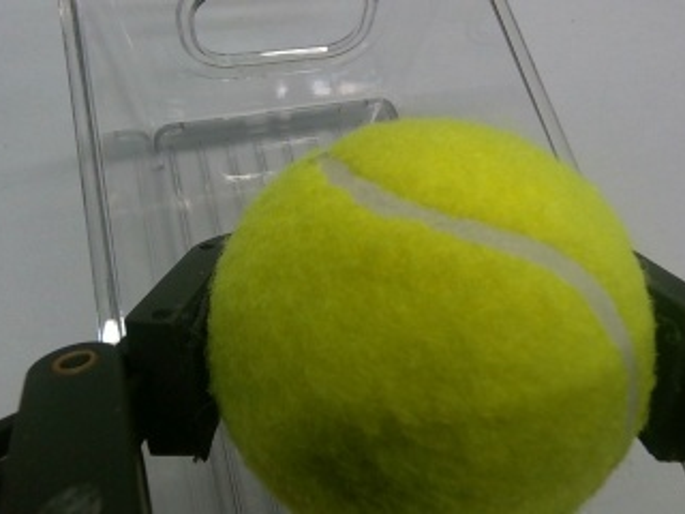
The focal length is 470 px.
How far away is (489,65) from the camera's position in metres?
0.206

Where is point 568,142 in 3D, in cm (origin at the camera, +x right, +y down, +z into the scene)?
(9.8, -5.0, 19.8)

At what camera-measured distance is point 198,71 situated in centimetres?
18.2

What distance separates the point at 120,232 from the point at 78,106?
52 millimetres

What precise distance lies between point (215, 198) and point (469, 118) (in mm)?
110

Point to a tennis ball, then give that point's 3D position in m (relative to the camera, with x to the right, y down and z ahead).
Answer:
(429, 322), at (0.009, 0.006, 0.046)

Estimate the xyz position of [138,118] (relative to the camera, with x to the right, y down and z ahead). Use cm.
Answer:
(-7.4, -5.0, 17.1)

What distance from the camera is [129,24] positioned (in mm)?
187

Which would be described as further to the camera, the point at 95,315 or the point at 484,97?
the point at 484,97

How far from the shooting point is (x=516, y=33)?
0.699ft

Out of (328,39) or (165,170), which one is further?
(328,39)

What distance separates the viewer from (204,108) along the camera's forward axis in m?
0.176

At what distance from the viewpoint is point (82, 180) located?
16.6 centimetres

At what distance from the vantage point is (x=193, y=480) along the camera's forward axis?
14.5cm

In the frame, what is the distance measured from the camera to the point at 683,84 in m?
0.218

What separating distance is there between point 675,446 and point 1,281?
0.185 m

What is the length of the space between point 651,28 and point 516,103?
3.73 inches

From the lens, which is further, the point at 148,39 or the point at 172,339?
the point at 148,39
